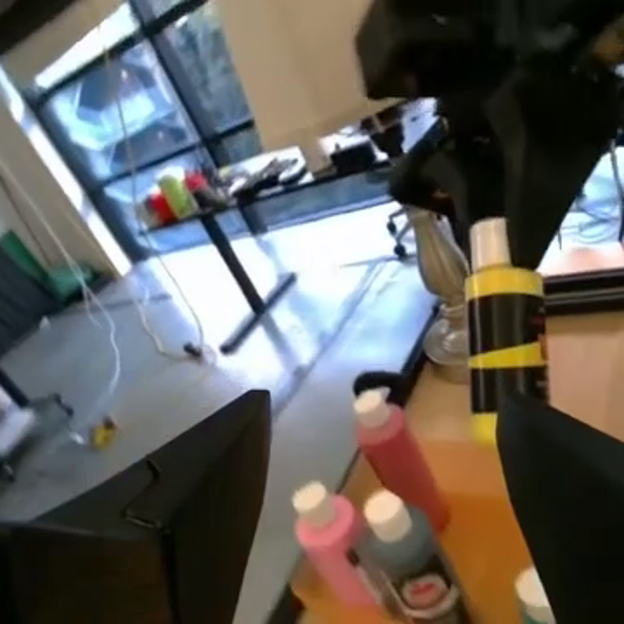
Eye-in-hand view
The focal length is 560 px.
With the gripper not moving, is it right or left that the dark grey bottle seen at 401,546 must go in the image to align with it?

Left.

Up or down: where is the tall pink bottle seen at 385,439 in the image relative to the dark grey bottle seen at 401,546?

Up.

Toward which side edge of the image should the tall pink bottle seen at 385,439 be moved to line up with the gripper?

Left.

